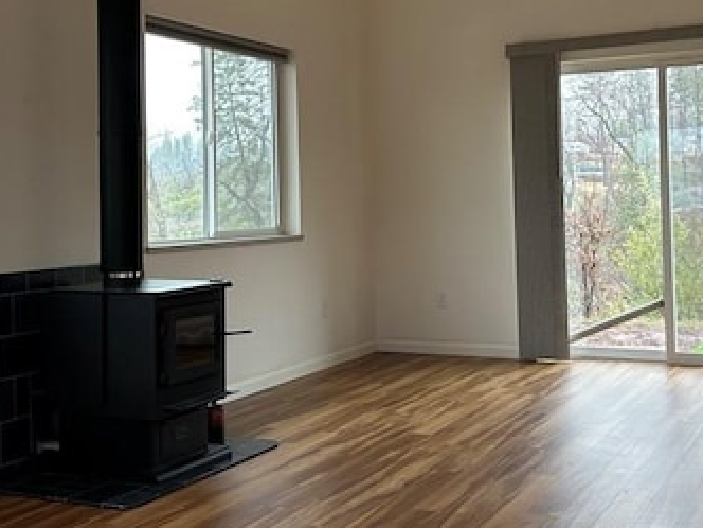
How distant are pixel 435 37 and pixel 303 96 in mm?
1139

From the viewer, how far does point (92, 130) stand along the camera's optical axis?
14.3 ft

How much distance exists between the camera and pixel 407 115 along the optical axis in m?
6.64

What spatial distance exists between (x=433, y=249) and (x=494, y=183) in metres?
0.65

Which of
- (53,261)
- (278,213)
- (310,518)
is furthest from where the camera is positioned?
(278,213)

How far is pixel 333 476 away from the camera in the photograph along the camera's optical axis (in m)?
3.84

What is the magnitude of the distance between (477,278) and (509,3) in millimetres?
1885

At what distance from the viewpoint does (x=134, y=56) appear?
3.89 metres

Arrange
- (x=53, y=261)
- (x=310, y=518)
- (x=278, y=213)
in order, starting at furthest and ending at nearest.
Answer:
(x=278, y=213) > (x=53, y=261) > (x=310, y=518)

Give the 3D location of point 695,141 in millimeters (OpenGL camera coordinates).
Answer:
(2150, 765, -5798)

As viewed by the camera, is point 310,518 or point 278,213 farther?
point 278,213

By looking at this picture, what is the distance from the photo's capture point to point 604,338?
20.3 feet

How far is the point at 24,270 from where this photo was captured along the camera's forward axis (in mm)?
4039

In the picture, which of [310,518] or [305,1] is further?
[305,1]

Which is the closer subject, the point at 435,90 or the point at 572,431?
the point at 572,431

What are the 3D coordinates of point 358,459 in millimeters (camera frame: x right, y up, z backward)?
(34, -810, -4078)

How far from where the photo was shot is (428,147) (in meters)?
6.59

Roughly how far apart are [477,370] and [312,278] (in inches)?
46.9

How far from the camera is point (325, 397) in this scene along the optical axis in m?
5.32

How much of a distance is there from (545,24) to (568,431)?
9.61 feet

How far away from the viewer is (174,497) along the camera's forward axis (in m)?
3.63

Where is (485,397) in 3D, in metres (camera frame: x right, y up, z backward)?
(0.73, -0.71, -5.20)

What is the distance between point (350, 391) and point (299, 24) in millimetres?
2311
